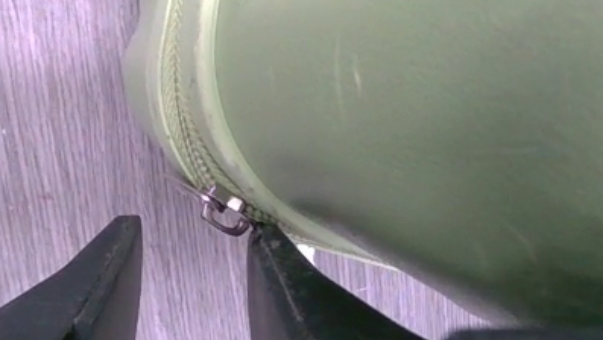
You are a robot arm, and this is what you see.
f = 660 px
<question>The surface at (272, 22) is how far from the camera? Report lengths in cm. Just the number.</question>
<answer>11.3</answer>
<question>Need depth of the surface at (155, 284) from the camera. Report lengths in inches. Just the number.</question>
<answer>10.7</answer>
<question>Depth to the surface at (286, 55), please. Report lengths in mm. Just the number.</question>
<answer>111</answer>
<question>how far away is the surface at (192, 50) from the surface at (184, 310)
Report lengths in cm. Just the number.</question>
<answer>17.1</answer>
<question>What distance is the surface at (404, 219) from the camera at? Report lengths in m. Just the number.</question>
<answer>0.097</answer>
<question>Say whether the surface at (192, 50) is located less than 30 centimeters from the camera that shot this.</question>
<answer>yes</answer>
